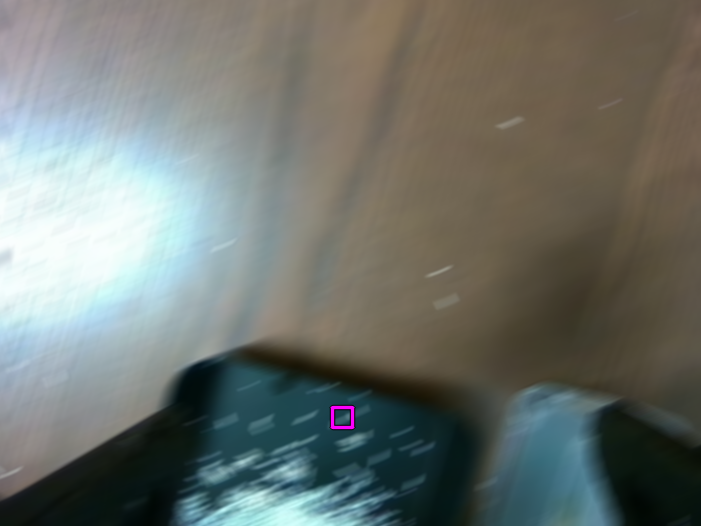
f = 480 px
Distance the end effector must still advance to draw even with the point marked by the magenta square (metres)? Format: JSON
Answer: {"answer_m": 0.170}
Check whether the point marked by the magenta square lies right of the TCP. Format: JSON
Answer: {"answer": false}
